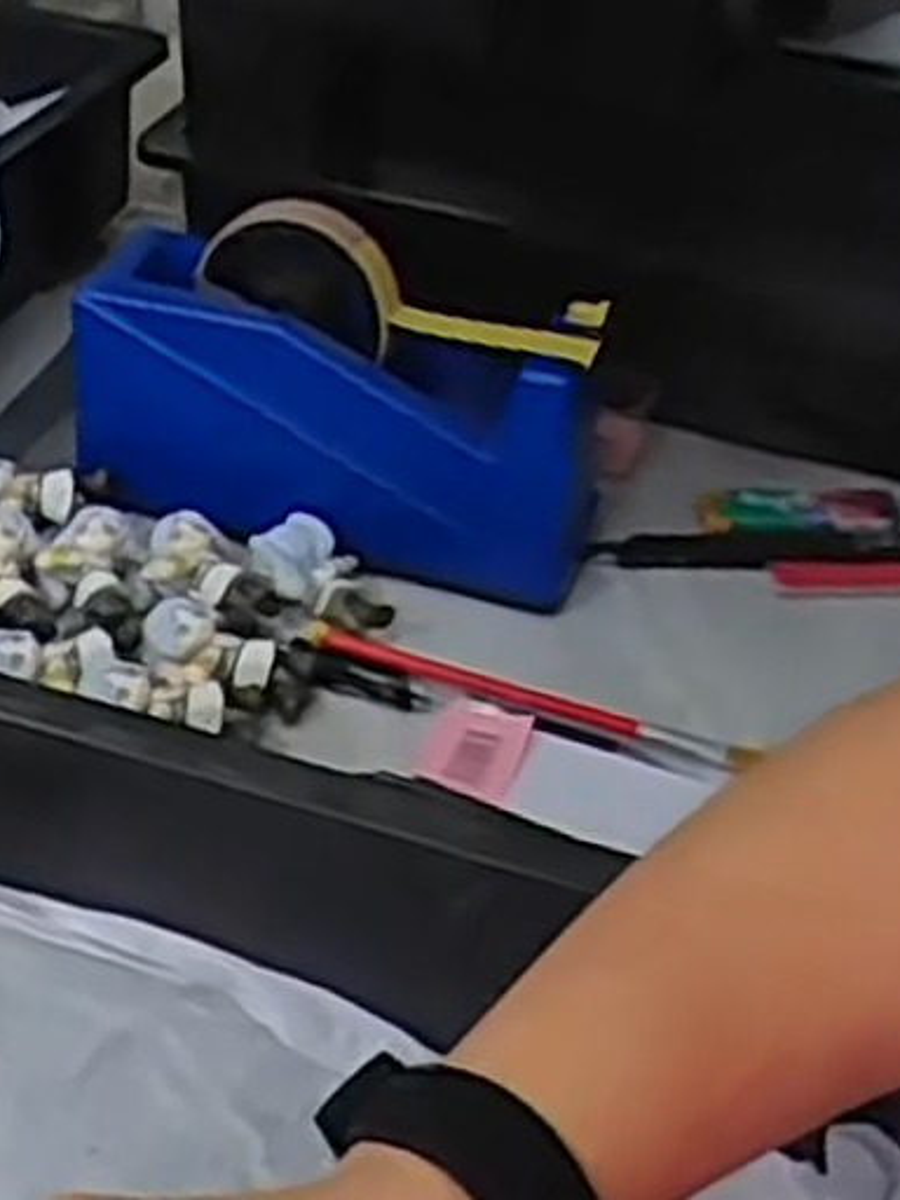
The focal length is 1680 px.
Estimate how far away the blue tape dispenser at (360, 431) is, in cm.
63.3
